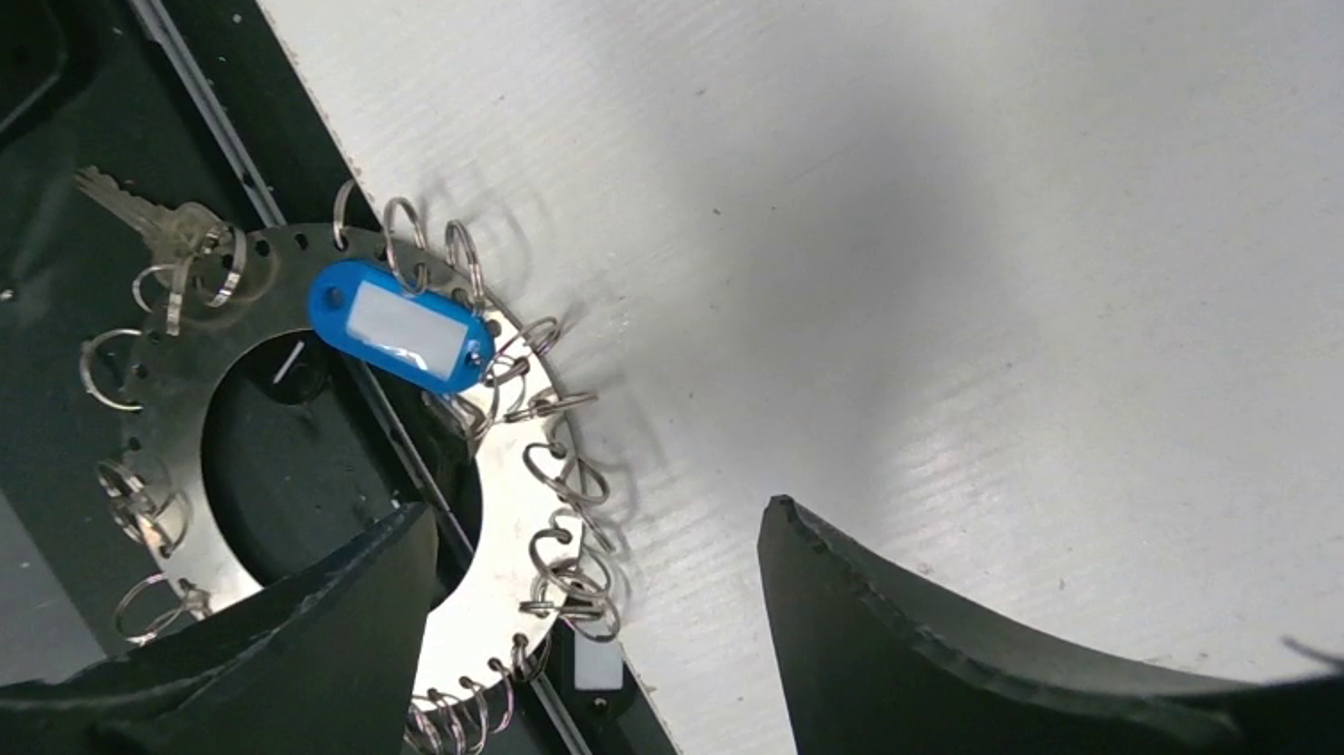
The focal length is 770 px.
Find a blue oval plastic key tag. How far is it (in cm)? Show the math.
Pixel: (402, 325)
Edges: (309, 285), (484, 367)
Size in pixels = sqrt((484 - 309)**2 + (367 - 285)**2) = 193 px
Physical size ~ 5.0 cm
Distance = focal length * physical size / size in pixels = 770 * 5.0 / 193 = 19.9 cm
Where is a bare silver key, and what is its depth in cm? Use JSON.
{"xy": [149, 211], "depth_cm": 20.8}
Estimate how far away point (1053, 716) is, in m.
0.053
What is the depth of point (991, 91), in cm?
15.3
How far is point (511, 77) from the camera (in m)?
0.177
